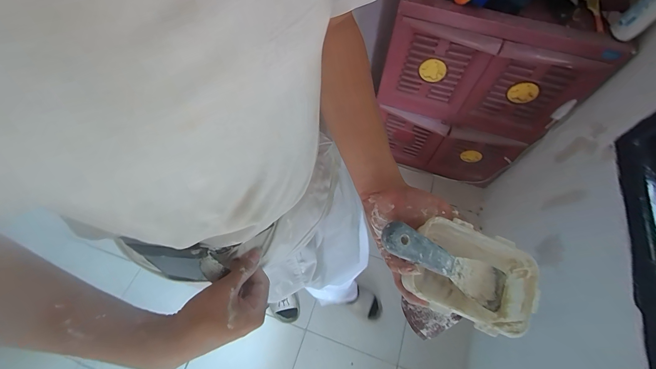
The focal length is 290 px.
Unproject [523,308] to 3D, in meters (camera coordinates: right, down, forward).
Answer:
(0.218, 0.138, 0.320)

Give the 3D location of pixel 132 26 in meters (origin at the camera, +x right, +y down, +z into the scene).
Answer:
(-0.088, -0.072, 0.130)

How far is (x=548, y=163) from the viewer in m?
1.138

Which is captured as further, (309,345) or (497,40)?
(309,345)

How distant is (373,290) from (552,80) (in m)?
1.000

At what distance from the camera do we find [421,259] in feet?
1.000

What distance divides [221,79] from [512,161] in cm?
141.9

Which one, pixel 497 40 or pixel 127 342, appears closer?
pixel 127 342

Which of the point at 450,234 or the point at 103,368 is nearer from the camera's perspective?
the point at 450,234

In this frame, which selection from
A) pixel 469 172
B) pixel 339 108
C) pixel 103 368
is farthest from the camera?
pixel 469 172

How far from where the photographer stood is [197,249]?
1.079 ft

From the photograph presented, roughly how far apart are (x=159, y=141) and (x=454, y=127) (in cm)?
122.5

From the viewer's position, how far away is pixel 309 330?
1.198 metres

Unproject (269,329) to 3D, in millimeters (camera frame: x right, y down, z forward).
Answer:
(-248, 614, 1216)

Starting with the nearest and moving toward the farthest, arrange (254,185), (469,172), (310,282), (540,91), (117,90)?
(117,90) → (254,185) → (310,282) → (540,91) → (469,172)

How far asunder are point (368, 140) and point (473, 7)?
789mm

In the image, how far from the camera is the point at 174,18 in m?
0.139

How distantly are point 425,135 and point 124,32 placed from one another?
4.294ft

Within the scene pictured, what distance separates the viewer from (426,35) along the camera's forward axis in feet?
3.128

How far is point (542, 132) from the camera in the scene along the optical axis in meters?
1.121

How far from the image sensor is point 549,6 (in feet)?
2.947

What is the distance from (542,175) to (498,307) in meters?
1.078

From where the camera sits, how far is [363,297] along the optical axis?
48.13 inches
